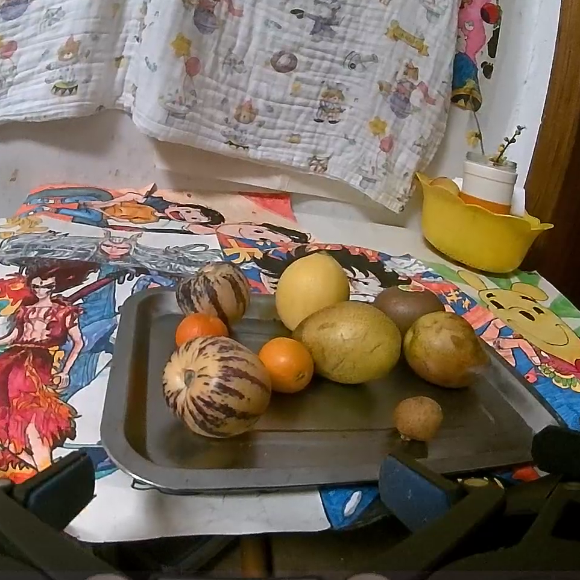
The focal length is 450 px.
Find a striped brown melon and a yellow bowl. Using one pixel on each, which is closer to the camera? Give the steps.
Striped brown melon: pixel (214, 382), depth ~ 20.3 cm
Yellow bowl: pixel (479, 238), depth ~ 53.4 cm
Compare the depths: 20.3 < 53.4
Closer: striped brown melon
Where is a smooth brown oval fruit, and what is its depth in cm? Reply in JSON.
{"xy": [445, 352], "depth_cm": 28.3}
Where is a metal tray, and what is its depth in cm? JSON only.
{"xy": [328, 434], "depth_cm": 25.2}
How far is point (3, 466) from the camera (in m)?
0.192
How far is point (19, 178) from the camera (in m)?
0.553
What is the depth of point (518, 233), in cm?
50.8
